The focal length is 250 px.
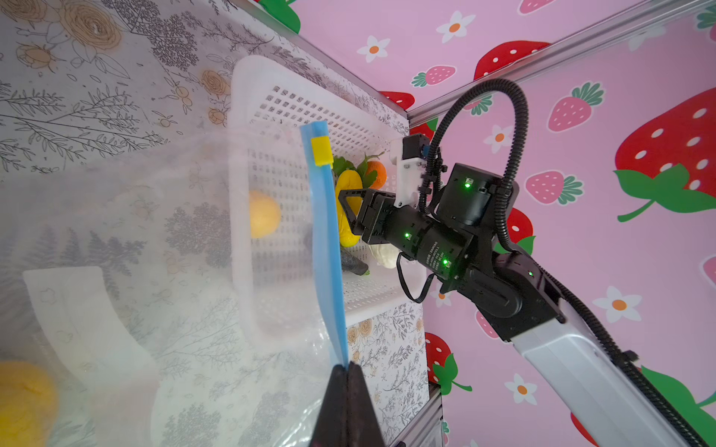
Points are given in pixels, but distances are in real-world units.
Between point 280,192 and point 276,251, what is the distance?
0.079 meters

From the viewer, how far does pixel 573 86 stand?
0.512 m

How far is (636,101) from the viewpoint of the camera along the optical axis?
1.493ft

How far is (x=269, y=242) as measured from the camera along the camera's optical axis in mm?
348

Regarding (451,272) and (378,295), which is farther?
(378,295)

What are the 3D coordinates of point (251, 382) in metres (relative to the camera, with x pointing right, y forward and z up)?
(-0.122, 0.318, -0.175)

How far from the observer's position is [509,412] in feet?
1.944

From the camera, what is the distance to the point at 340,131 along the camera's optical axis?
37.3 centimetres

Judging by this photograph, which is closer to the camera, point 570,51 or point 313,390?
point 313,390

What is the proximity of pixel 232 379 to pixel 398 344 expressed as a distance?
1.240 ft

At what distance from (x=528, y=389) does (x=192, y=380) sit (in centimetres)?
67.6

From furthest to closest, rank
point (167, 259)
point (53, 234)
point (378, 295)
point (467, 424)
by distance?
point (467, 424) > point (378, 295) > point (167, 259) > point (53, 234)

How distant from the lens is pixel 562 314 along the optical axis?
0.773 feet

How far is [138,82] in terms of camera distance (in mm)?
255

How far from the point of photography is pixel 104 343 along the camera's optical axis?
0.223m

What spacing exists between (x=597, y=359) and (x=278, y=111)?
402 millimetres

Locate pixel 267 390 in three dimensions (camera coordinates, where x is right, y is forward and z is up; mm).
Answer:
(-106, 333, -194)

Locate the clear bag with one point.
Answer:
(154, 232)
